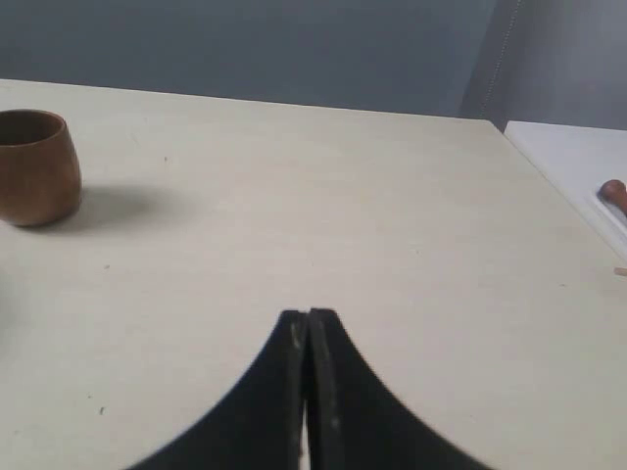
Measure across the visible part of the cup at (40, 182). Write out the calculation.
Real span ≈ 9.3 cm
Opposite edges: (40, 111), (40, 224)
Span in pixels = 224 - 111 = 113 px
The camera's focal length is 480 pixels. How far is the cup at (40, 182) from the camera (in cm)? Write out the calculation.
Depth = focal length · real span / span in pixels = 480 · 9.3 / 113 = 39.5 cm
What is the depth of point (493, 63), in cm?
93.3
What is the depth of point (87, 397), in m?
0.282
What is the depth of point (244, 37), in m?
0.844
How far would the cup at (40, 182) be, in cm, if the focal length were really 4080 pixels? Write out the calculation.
Depth = focal length · real span / span in pixels = 4080 · 9.3 / 113 = 335.8 cm
